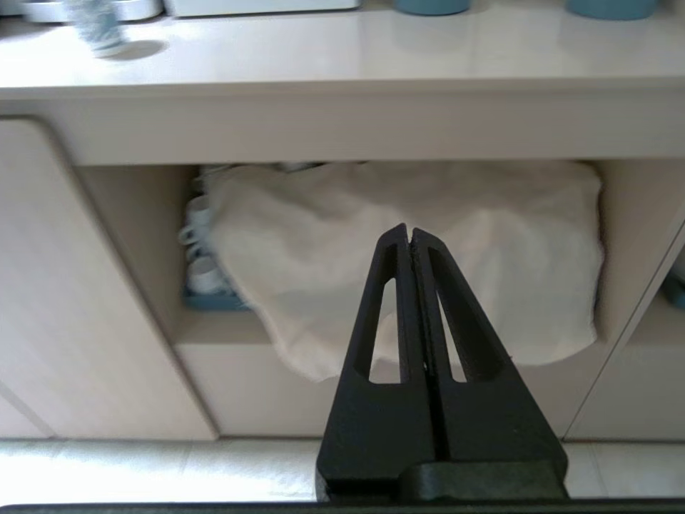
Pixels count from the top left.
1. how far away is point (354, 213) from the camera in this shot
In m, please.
0.798
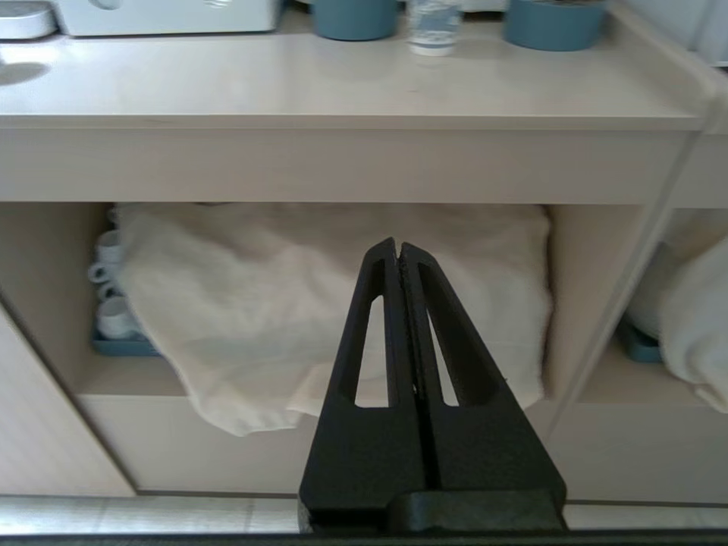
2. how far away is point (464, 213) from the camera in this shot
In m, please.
0.807
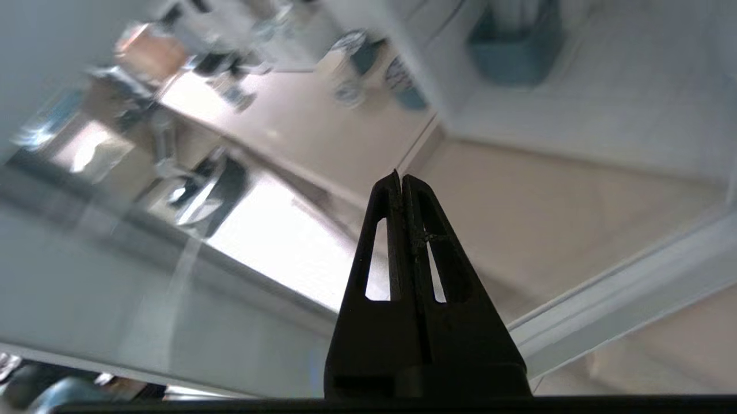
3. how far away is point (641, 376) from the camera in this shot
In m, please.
0.658
